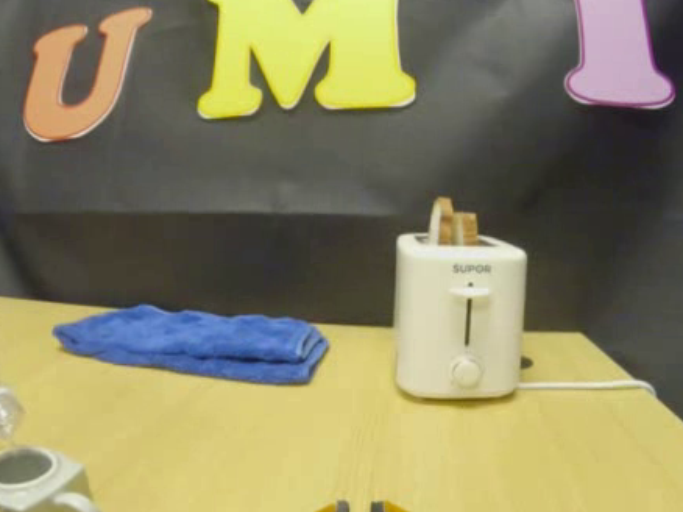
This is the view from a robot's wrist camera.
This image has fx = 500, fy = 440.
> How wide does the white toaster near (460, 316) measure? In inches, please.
around 4.9 inches
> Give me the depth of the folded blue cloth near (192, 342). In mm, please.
around 571 millimetres
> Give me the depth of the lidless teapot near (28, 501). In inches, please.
around 7.1 inches
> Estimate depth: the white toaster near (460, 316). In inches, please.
around 18.1 inches
